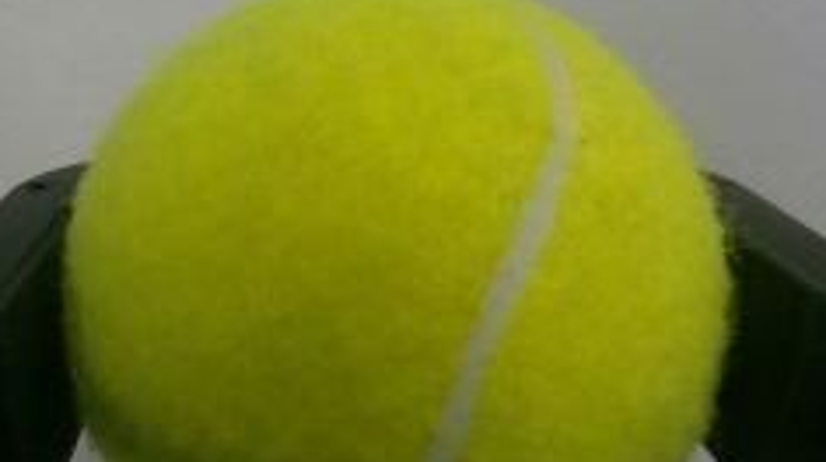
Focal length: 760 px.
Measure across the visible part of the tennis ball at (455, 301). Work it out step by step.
Physical size ~ 6.3 cm
Endpoints: (68, 301), (726, 301)
Size in the image = 726 - 68 = 658 px
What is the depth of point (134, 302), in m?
0.068
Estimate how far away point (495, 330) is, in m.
0.059
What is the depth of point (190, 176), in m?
0.065
